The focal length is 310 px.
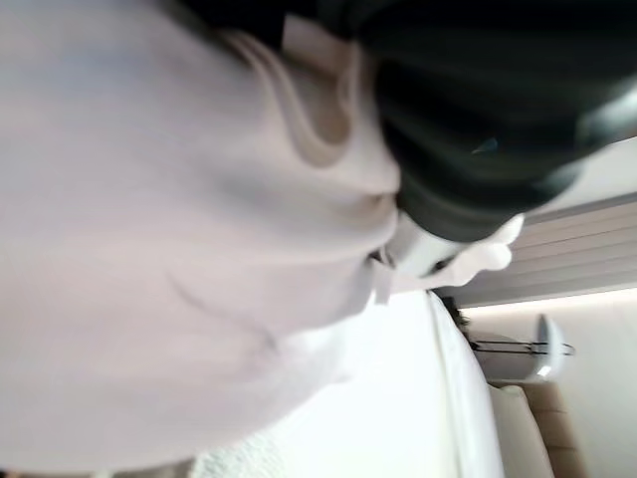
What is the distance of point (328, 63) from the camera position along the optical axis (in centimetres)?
6.7

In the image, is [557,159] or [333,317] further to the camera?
[333,317]

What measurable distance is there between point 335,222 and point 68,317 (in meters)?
0.07

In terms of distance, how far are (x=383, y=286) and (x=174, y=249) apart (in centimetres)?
7.5

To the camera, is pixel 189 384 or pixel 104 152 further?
pixel 189 384

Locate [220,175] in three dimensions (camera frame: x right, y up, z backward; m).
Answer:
(-0.025, 0.019, -0.073)

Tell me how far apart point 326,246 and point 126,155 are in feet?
0.17

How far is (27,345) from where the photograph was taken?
73 millimetres

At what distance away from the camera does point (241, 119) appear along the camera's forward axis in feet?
0.23

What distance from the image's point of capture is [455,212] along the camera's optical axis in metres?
0.07

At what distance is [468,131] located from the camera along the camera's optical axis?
61 millimetres

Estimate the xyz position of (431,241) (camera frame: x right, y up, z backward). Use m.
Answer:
(0.032, 0.005, -0.094)

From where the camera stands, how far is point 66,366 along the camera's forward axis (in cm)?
7.8

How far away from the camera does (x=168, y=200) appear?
2.75 inches

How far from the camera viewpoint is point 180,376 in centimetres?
9.1

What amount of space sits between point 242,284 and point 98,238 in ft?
0.12

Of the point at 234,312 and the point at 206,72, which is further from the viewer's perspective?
the point at 234,312

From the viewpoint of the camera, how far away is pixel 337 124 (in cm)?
7.2

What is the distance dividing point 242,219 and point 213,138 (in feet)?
0.06

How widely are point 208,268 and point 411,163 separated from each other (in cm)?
5.7

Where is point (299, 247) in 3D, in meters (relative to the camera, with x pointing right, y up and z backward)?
(-0.008, 0.003, -0.088)
